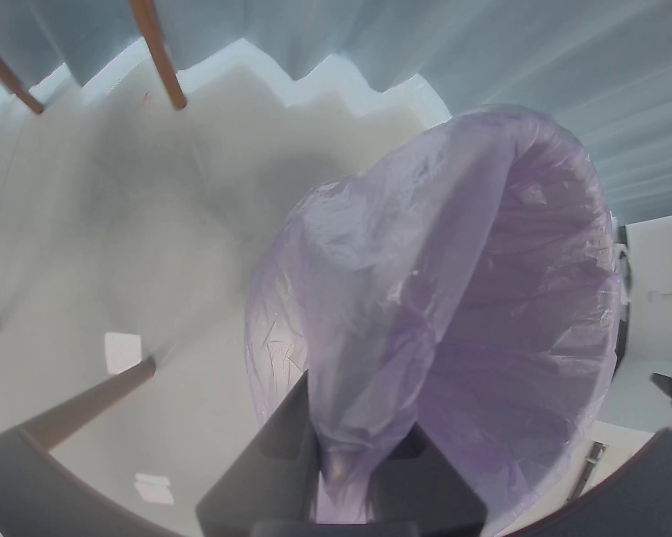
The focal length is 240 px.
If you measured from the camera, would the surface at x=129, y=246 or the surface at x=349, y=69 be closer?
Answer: The surface at x=129, y=246, by the look of it.
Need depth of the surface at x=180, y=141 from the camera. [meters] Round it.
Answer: It's 0.29 m away.
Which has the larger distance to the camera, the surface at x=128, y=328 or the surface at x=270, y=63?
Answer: I'd go with the surface at x=270, y=63.
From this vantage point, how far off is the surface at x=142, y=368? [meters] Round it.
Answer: Approximately 0.26 m.
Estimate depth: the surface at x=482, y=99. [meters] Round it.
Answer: About 0.35 m from the camera.
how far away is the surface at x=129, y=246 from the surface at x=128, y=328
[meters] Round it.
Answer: It comes to 0.12 m.
